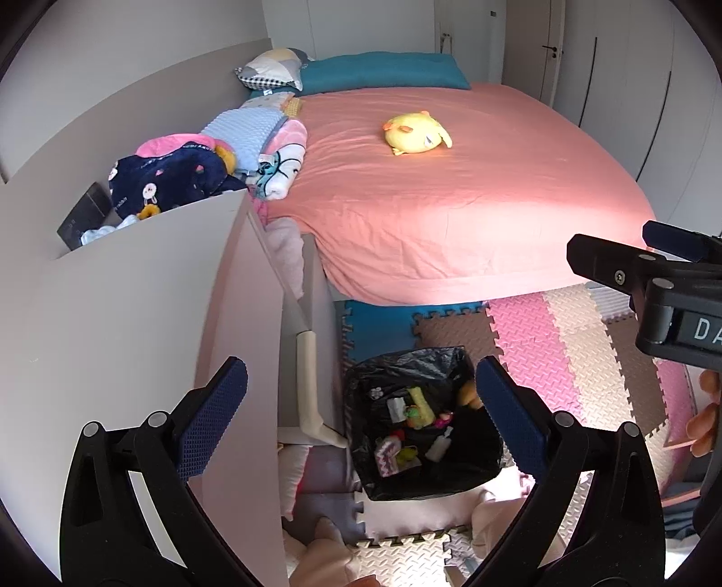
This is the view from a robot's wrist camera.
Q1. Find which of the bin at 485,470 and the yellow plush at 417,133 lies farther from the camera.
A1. the yellow plush

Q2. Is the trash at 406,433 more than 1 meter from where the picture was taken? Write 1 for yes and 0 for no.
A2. 0

